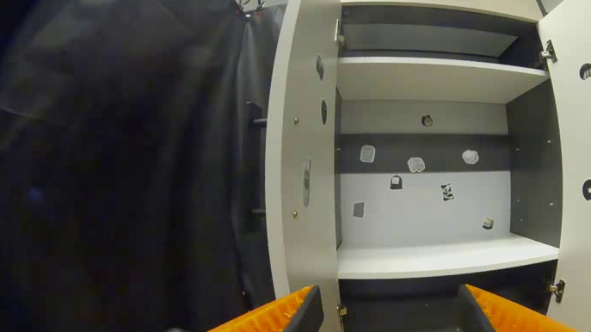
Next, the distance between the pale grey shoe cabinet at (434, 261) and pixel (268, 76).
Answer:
85.6 cm
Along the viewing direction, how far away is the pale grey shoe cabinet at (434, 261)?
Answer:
46.3 cm
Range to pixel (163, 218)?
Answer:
64.0 cm
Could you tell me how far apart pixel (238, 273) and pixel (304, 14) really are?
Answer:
96.3 cm
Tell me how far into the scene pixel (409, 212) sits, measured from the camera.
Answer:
68.9 cm
